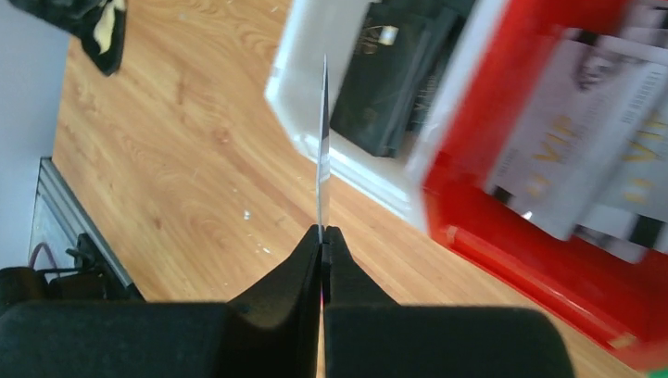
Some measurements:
The surface at (x=93, y=285) lies at roughly 56.5 cm from the camera.
Of the surface at (x=258, y=15) and the surface at (x=488, y=284), the one in front from the camera's view is the surface at (x=488, y=284).
When the surface at (x=510, y=291) and the surface at (x=169, y=277) are compared by camera distance, the farther is the surface at (x=169, y=277).
From the lens, the surface at (x=381, y=145) is about 26.6 cm away.
Looking through the camera, the surface at (x=611, y=361) is about 21.5 cm away.
